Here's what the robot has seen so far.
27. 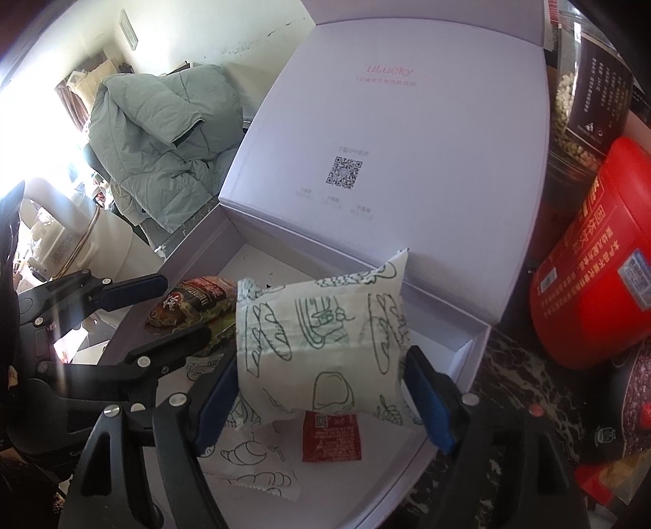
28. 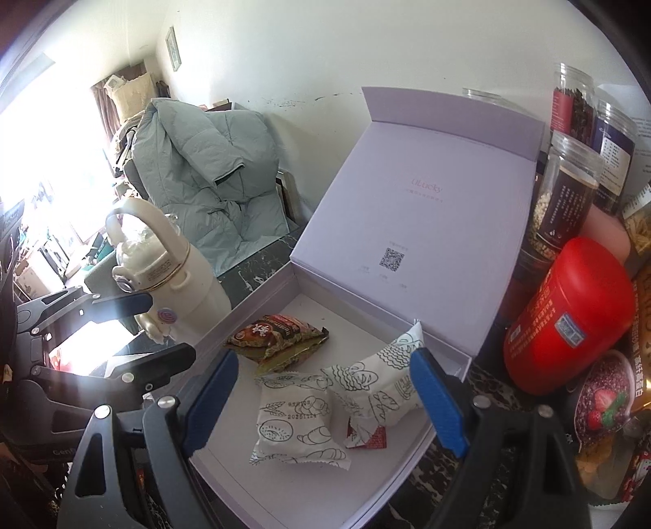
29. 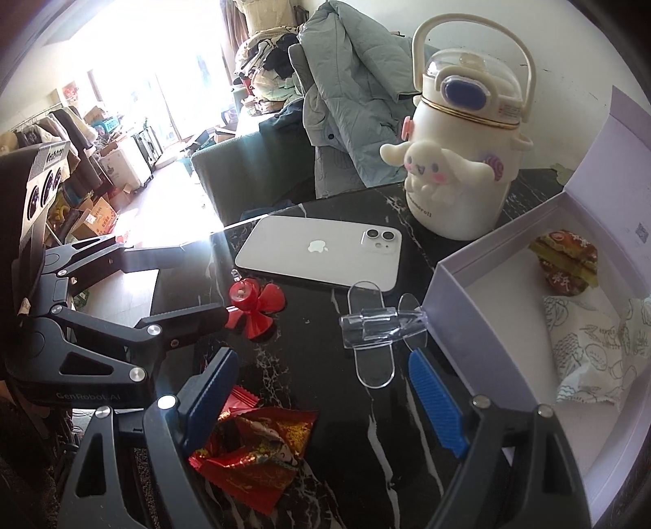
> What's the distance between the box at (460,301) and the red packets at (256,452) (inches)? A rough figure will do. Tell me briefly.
About 6in.
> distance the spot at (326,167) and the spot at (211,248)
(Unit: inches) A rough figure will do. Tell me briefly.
Somewhere around 22in.
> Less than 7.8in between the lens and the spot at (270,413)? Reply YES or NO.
YES
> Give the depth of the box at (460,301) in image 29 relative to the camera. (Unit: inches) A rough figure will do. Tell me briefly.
It's roughly 5in from the lens.
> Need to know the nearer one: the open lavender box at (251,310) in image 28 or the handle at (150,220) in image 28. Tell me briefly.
The handle, it seems.
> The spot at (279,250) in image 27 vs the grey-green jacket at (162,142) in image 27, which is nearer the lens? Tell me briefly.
The spot at (279,250) in image 27.
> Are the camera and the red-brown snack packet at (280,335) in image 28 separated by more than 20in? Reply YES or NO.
NO
